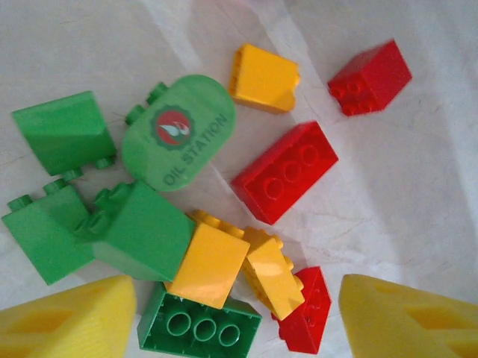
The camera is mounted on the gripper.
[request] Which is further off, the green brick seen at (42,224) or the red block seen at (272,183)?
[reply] The red block.
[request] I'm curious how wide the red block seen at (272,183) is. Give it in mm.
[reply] About 35 millimetres.
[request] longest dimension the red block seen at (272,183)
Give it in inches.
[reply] About 2.6 inches.
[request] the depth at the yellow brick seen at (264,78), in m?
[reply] About 0.175 metres.
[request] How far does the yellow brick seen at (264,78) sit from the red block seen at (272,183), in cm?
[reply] About 6.3 centimetres.
